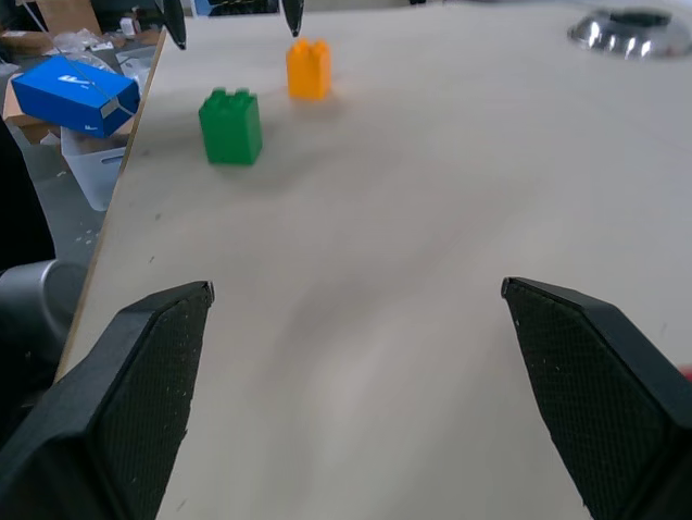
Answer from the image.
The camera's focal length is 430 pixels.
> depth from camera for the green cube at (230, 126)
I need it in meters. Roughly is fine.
about 0.27 meters
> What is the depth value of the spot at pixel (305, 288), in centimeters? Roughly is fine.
about 21 centimeters
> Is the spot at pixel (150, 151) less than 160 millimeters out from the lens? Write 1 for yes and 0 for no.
0
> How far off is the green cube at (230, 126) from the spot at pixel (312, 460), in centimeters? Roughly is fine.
about 21 centimeters
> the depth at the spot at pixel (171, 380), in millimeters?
about 75 millimeters
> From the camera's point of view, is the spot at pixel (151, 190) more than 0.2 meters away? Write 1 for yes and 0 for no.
1
